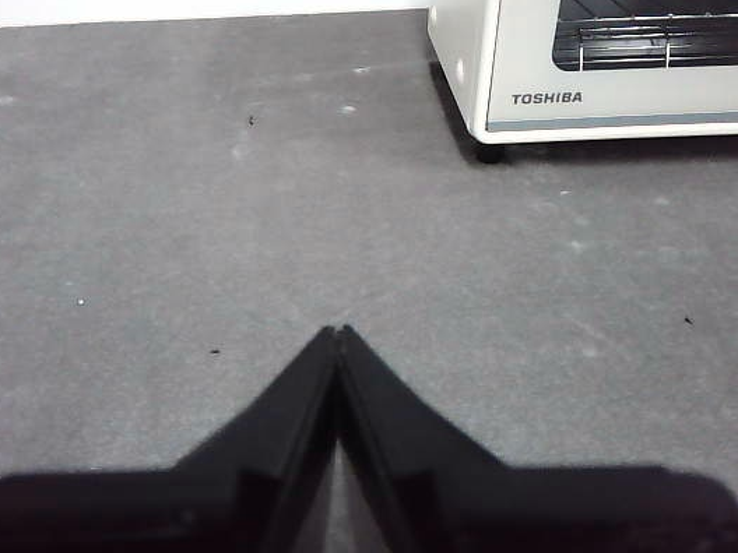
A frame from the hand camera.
Question: Which gripper-frame move puts the fingers right at the cream Toshiba oven @ (579, 30) in millimeters? Return JSON. Count right and up and forward as positive.
Answer: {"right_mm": 136, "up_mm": 45, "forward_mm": 268}

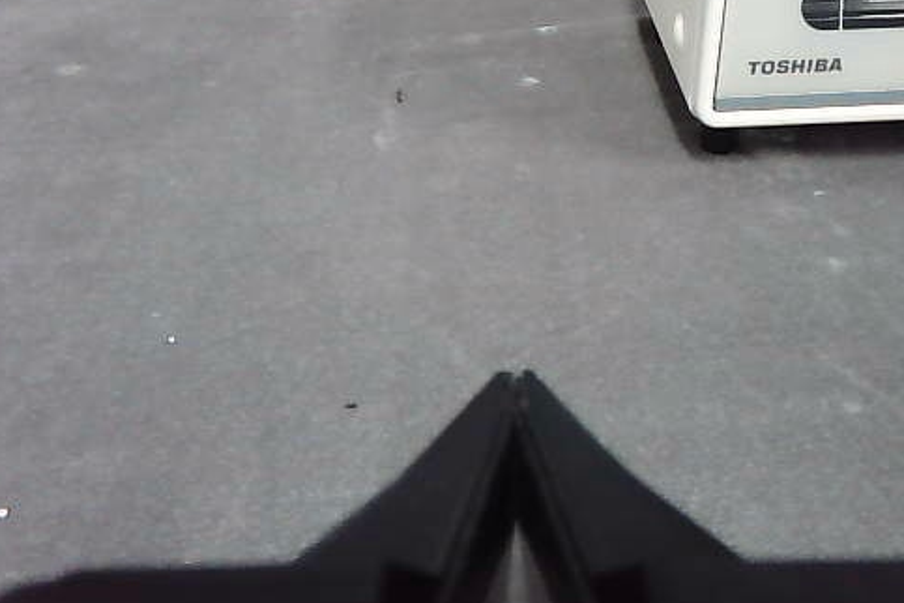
Question: Which gripper-frame move puts the fingers right at the cream Toshiba oven @ (792, 2) in millimeters? Return JSON. Positive means right and up and forward.
Answer: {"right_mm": 118, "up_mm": 34, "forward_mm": 271}

